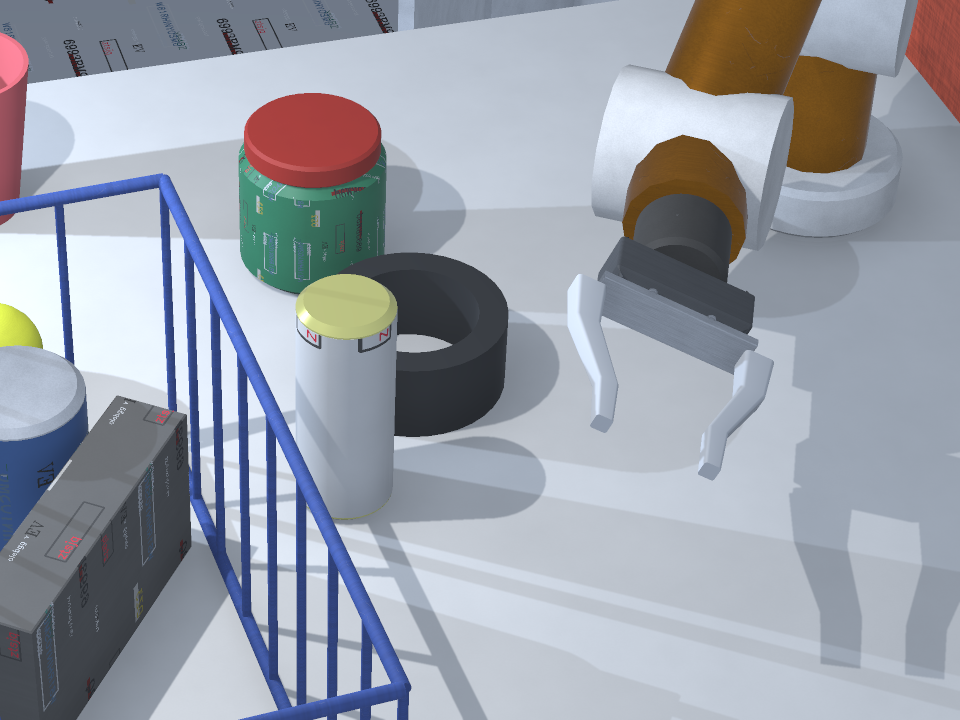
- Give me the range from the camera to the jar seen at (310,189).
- 5.2 feet.
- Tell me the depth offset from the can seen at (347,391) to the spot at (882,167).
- 0.9 feet.
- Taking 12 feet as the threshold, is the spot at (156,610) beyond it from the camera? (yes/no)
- No.
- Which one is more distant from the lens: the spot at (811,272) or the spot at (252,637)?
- The spot at (811,272).
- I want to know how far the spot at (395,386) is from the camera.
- 4.8 feet.
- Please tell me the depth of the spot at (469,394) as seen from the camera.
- 5.1 feet.
